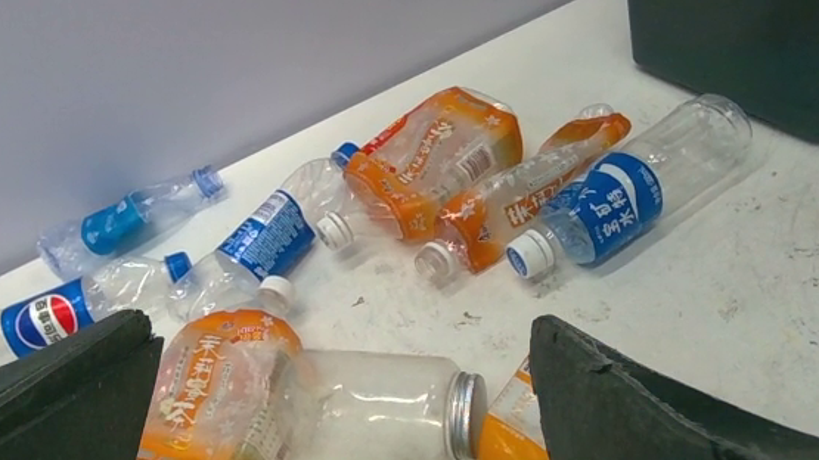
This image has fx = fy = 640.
If the orange bottle at (x=232, y=413) swapped spots with whatever lies at the centre of the frame, would the orange bottle at (x=232, y=413) head right or left?
right
If the photo were flipped horizontally, which side would the orange bottle at (x=232, y=413) be on, right or left?
right
